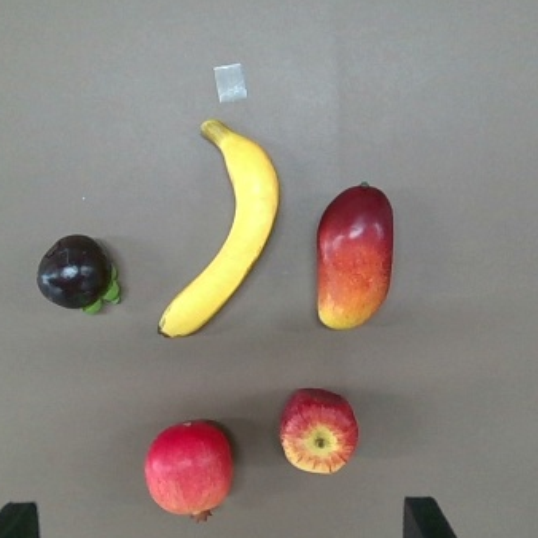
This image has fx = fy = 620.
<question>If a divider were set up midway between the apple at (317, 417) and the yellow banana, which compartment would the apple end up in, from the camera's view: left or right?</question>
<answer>Right</answer>
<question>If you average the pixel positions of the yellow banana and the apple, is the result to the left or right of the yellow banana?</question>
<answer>Right</answer>
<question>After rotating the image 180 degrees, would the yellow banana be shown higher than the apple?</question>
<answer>No</answer>
